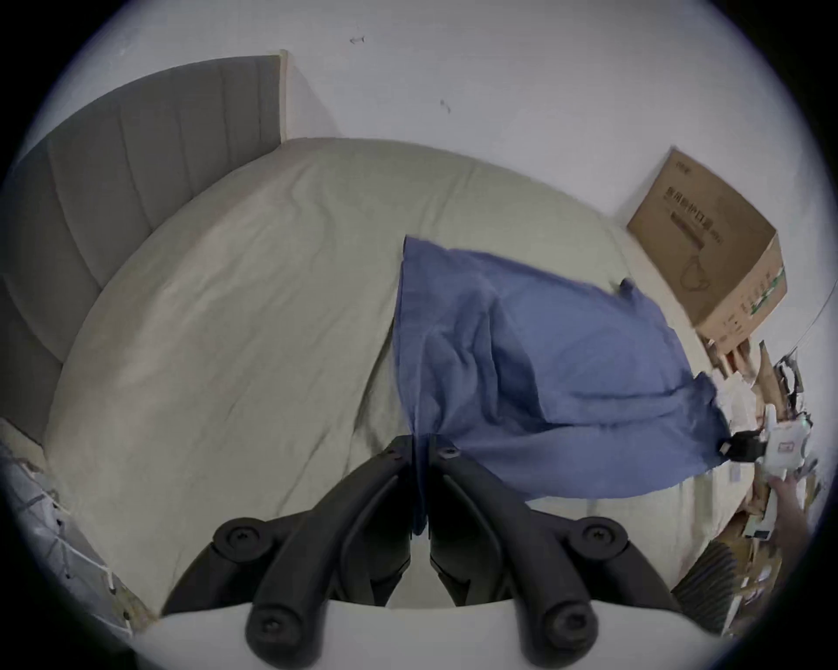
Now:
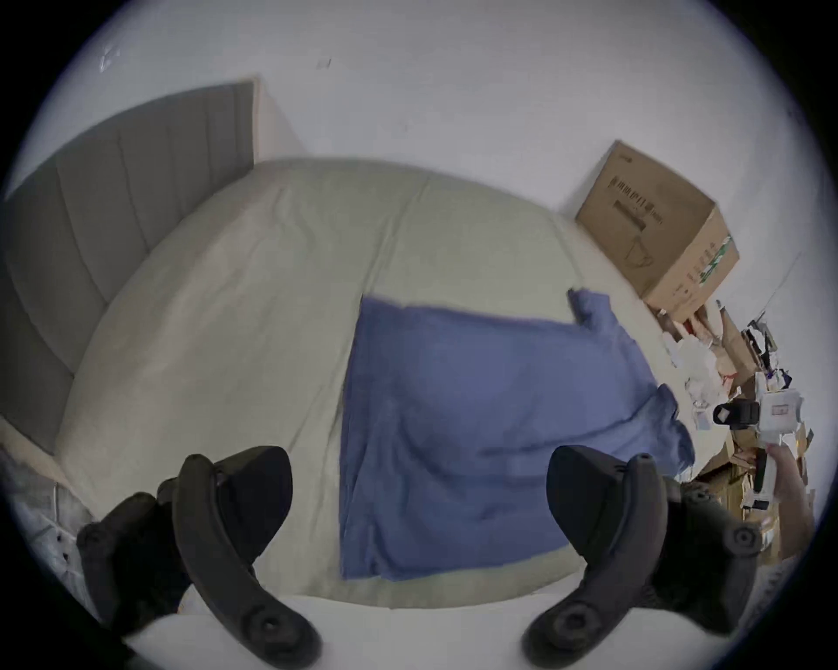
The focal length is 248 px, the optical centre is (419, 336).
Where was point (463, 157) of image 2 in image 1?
[512, 147]
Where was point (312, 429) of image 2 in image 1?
[300, 492]
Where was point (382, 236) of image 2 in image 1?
[419, 225]
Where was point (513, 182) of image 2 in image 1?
[565, 181]
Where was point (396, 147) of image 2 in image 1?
[438, 130]
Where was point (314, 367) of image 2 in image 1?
[310, 403]
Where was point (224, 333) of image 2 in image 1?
[204, 340]
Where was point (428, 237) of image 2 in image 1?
[475, 231]
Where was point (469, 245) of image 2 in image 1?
[524, 245]
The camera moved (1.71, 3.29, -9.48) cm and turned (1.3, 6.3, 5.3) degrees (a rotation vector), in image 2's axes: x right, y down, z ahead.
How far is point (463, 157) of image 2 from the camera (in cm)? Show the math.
Same point in image 1: (512, 147)
Lens distortion: too large to triangulate
Depth ≈ 82.3 cm
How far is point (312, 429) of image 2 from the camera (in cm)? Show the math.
Same point in image 1: (300, 492)
Lens distortion: too large to triangulate
Depth ≈ 23.1 cm
